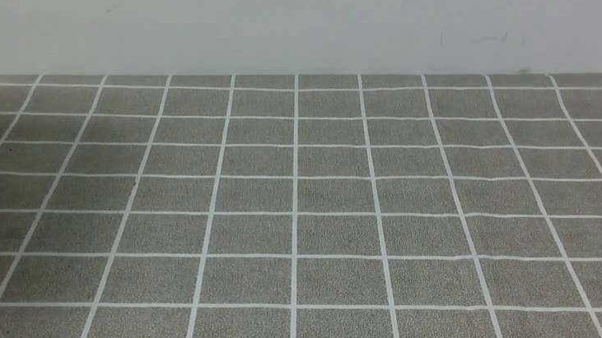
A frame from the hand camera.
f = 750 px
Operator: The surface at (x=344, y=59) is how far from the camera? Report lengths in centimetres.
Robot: 59 centimetres
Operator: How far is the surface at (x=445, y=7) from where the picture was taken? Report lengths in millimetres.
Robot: 565 millimetres
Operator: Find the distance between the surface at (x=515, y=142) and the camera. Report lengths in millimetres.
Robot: 490 millimetres
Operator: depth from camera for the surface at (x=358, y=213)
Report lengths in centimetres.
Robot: 42 centimetres
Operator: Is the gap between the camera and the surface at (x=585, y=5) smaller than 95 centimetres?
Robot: Yes
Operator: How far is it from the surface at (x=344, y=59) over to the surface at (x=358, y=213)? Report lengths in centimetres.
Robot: 20 centimetres
